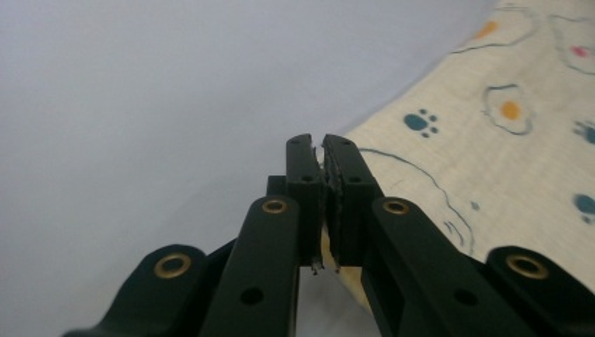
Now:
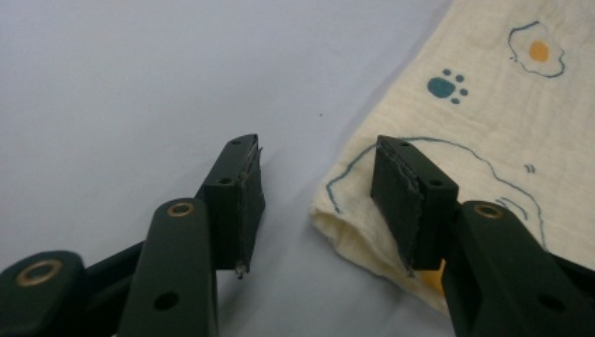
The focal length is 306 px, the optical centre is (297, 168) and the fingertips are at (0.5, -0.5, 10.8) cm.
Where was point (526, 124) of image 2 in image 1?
[481, 169]
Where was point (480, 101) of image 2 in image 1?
[446, 140]
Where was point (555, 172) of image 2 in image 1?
[494, 213]
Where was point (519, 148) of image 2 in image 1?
[471, 187]
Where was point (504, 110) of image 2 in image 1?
[465, 152]
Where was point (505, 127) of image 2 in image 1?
[463, 166]
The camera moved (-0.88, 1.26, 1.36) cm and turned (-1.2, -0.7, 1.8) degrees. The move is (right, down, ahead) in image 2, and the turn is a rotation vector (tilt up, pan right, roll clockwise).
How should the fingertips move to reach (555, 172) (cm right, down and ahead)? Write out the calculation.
Match in image 1: (494, 213)
Lens distortion: small
Corrected for the turn = (494, 213) rotated by (1.2, 0.7, -1.8) degrees = (500, 201)
Shift in x = 500 − 555 = -55 px
Pixels from centre = 500 − 297 = 203 px
Depth = (focal length × move right − pixels from centre × move ahead) ÷ shift = (306 × (-0.88) − 203 × 1.36) ÷ (-55) = (-269.28 − 276.08) ÷ (-55) = -545.36 ÷ (-55) = 9.9 cm
Right of the camera = (x − centre x) × depth ÷ focal length = (555 − 297) × 9.9 ÷ 306 = 8.3 cm
Down from the camera = (y − centre y) × depth ÷ focal length = (172 − 168) × 9.9 ÷ 306 = 0.1 cm
Offset = (right, down, depth) − fingertips = (8.3, 0.1, 9.9) − (0.5, -0.5, 10.8) = (7.8, 0.6, -0.9) cm
If I closed now, would that point be between the fingertips? no
